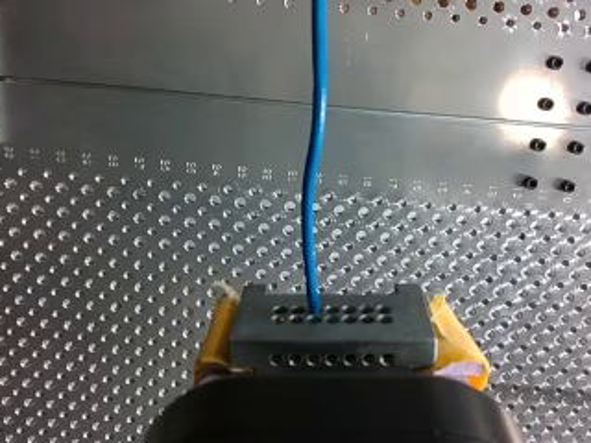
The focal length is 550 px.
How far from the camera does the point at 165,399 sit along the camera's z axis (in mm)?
502

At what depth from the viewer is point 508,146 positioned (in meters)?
0.427

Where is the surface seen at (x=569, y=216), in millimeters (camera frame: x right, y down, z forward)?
(221, -4, 441)

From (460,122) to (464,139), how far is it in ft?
0.043

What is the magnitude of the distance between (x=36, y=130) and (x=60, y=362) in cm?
20.2

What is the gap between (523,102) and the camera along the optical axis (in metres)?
0.417

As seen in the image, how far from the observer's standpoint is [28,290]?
478 millimetres

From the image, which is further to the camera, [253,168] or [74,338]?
[74,338]

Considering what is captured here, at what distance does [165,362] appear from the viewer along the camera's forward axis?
0.492 m

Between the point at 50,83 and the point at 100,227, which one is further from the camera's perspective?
the point at 100,227

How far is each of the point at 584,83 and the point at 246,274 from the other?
0.301 meters

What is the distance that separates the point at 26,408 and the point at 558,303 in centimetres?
47.8

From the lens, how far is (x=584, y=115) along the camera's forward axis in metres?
0.417

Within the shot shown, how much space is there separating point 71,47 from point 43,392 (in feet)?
0.979

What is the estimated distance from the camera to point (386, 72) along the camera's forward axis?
0.416 m

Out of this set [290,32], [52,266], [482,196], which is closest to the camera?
[290,32]

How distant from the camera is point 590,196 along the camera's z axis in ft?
1.428

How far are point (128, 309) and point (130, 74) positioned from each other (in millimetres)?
192

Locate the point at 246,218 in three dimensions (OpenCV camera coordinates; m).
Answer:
(-0.040, -0.002, 0.452)

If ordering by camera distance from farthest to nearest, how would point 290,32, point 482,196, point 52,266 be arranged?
point 52,266 → point 482,196 → point 290,32

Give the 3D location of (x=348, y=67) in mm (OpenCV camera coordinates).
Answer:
(39, -115, 416)

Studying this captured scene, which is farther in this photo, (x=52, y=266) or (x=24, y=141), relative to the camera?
(x=52, y=266)

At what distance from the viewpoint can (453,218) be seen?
0.444 m
